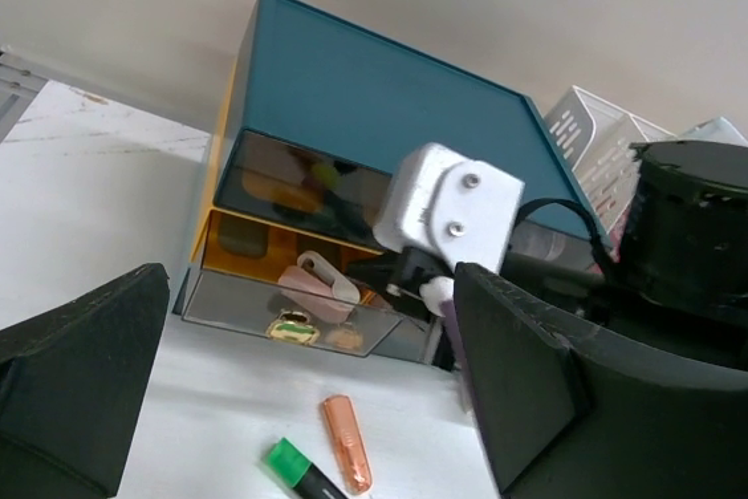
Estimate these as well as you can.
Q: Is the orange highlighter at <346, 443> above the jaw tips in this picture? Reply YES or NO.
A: NO.
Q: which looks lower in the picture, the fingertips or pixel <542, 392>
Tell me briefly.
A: In the picture, pixel <542, 392> appears lower than the fingertips.
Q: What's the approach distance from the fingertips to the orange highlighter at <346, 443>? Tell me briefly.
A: The approach-axis offset between the TCP and the orange highlighter at <346, 443> is 51 mm.
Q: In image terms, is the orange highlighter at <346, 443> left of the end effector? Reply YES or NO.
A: NO
